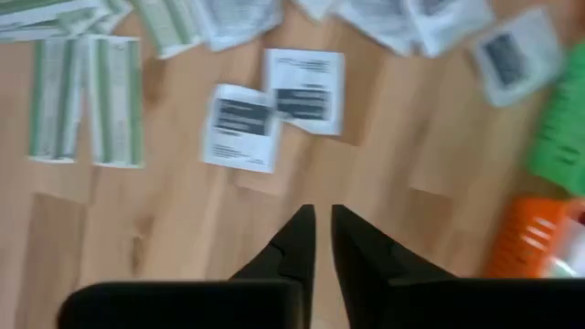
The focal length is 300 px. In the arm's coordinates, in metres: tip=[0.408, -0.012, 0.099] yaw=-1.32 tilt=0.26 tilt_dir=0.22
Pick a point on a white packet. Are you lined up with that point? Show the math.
White packet: at (242, 124)
Spot straight below the gripper: (311, 176)
Gap right in the image ≈ -0.048 m
Gap up in the image ≈ 0.037 m
Image right, in the arm's axes = (cos(yaw), sin(yaw)) = (cos(-1.32), sin(-1.32)) = (0.248, -0.969)
Image up, in the arm's axes = (-sin(yaw), cos(yaw)) = (0.969, 0.248)
Move = gap right × image right + gap up × image up = -0.048 × (0.248, -0.969) + 0.037 × (0.969, 0.248) = (0.024, 0.056) m
New position = tip + move = (0.408, -0.012) + (0.024, 0.056) = (0.432, 0.044) m
Length of the move = √(0.024² + 0.056²) = 0.061 m
Lined up (within 0.02 m)? 0.061 ≥ 0.02, so no
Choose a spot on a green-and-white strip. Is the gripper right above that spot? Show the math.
Green-and-white strip: at (114, 79)
Spot straight below the gripper: (311, 176)
Gap right in the image ≈ -0.134 m
Gap up in the image ≈ 0.067 m
Image right, in the arm's axes = (cos(yaw), sin(yaw)) = (cos(-1.32), sin(-1.32)) = (0.248, -0.969)
Image up, in the arm's axes = (-sin(yaw), cos(yaw)) = (0.969, 0.248)
Move = gap right × image right + gap up × image up = -0.134 × (0.248, -0.969) + 0.067 × (0.969, 0.248) = (0.032, 0.146) m
New position = tip + move = (0.408, -0.012) + (0.032, 0.146) = (0.440, 0.134) m
Length of the move = √(0.032² + 0.146²) = 0.149 m
Lined up (within 0.02 m)? 0.149 ≥ 0.02, so no
